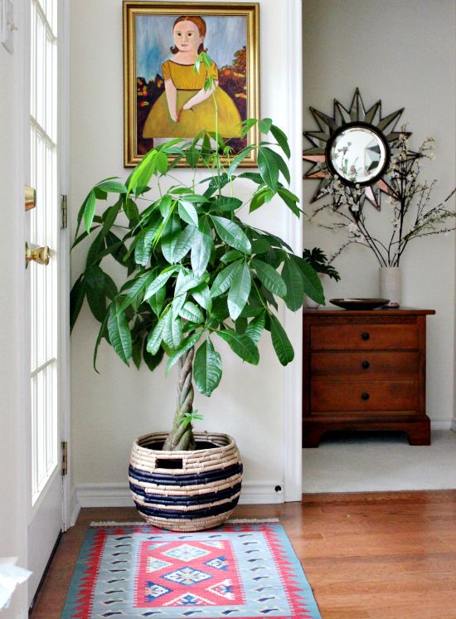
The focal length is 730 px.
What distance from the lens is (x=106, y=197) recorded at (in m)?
2.47

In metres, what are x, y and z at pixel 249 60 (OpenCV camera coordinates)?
(0.08, -0.93, 2.73)

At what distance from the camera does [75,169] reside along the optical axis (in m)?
2.72

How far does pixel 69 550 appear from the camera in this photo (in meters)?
2.28

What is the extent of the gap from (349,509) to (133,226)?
4.25 feet

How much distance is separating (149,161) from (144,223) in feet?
0.92

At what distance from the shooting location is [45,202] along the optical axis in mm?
2248

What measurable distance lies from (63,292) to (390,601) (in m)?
1.38

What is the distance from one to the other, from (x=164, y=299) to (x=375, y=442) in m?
1.98

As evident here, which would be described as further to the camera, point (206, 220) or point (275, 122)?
point (275, 122)

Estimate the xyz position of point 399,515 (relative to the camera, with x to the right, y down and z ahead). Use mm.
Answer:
(612, 736, 2615)

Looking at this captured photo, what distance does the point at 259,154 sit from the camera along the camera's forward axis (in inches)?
86.1

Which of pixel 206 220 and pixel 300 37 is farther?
pixel 300 37

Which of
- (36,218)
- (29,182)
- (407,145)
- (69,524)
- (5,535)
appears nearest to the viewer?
(5,535)

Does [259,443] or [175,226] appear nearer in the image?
[175,226]

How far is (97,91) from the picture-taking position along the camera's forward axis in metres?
2.73

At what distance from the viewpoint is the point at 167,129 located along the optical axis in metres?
2.73

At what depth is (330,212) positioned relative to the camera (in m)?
4.19

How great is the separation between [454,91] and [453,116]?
0.47 ft

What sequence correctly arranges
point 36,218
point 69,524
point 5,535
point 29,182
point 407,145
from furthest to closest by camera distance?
point 407,145 > point 69,524 > point 36,218 > point 29,182 > point 5,535

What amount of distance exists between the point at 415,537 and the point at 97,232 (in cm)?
154

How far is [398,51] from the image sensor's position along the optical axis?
423 cm

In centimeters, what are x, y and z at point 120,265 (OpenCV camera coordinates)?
(-40, -17, 275)
